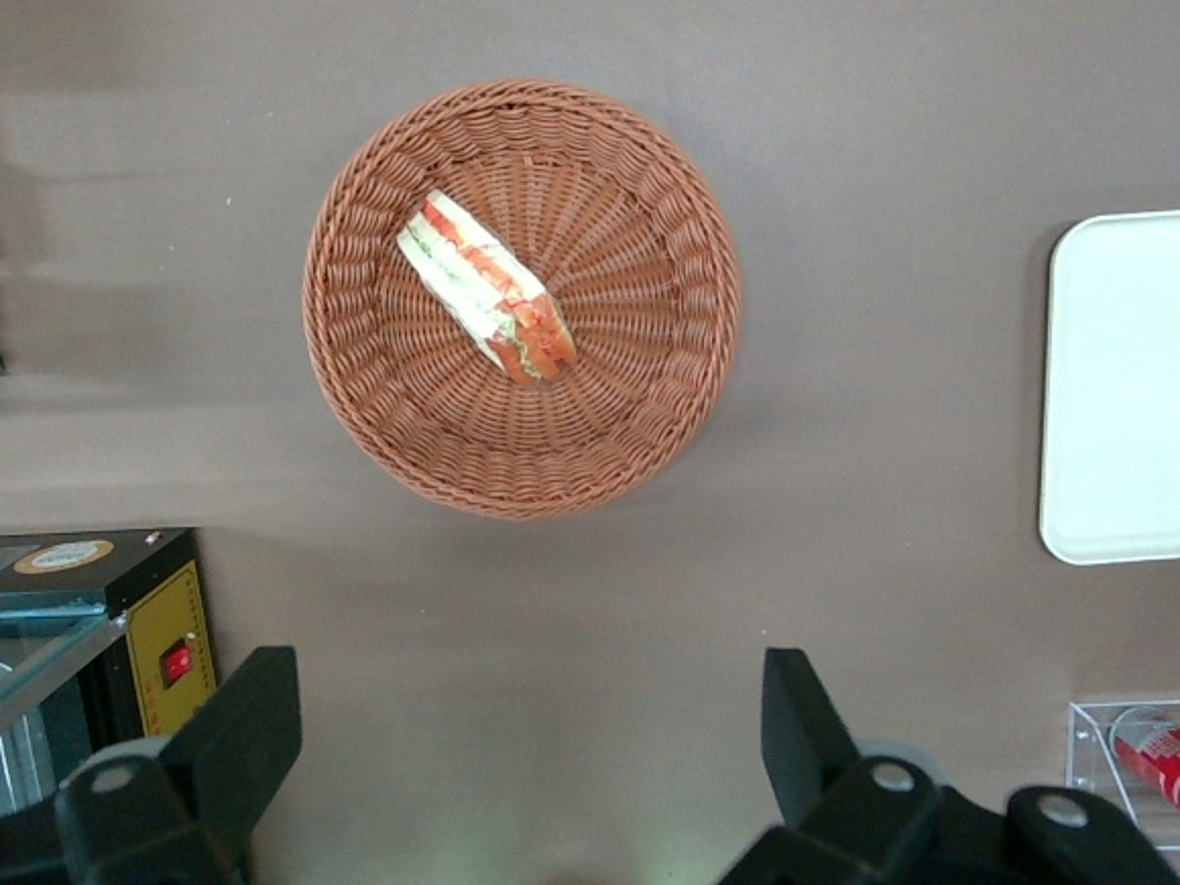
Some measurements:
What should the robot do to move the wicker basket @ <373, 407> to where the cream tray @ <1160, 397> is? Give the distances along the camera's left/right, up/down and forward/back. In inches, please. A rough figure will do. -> Right 23 inches, up 0 inches, forward 1 inch.
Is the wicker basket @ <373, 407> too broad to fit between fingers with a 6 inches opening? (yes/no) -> Yes.
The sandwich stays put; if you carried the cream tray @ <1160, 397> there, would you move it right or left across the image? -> Left.
